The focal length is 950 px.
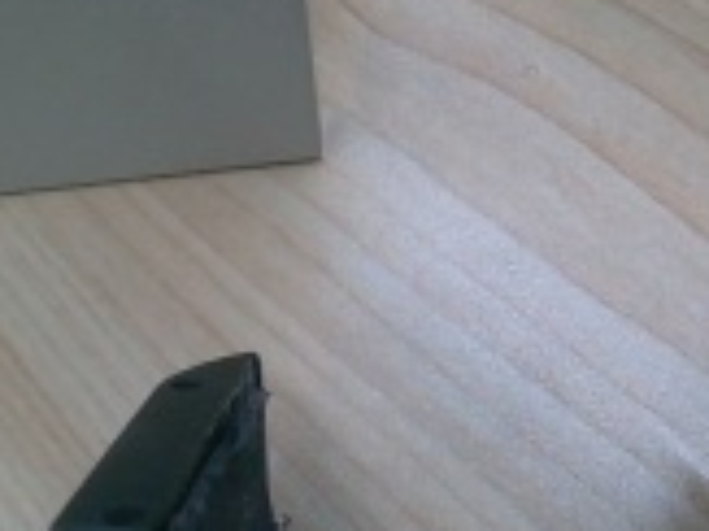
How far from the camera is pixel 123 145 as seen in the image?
12.9 cm

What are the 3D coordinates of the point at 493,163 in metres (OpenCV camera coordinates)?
(0.020, -0.014, 0.134)

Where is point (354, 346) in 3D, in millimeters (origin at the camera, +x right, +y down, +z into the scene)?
(0, 10, 119)

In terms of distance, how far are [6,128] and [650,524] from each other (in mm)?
92

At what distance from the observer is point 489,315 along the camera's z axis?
0.395 feet

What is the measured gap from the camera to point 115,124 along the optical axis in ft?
0.411

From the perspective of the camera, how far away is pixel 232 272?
12.6 centimetres

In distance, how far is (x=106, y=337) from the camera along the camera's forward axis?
121 mm

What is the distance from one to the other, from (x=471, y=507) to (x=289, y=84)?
0.057 meters

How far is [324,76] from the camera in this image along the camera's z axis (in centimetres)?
14.4

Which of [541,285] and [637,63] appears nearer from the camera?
[541,285]

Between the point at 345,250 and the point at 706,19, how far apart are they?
70 millimetres

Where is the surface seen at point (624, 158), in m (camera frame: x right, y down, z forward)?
(0.038, -0.015, 0.133)

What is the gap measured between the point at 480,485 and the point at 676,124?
0.207 ft

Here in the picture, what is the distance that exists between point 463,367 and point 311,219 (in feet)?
0.098

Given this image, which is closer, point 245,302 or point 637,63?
point 245,302

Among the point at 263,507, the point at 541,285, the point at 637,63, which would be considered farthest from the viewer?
the point at 637,63

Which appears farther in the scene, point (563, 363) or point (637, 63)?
point (637, 63)

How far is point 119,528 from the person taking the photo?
6.4 cm

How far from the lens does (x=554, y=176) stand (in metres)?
0.132

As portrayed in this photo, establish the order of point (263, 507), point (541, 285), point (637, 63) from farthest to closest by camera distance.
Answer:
1. point (637, 63)
2. point (541, 285)
3. point (263, 507)

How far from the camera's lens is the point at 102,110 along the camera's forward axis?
0.123 m
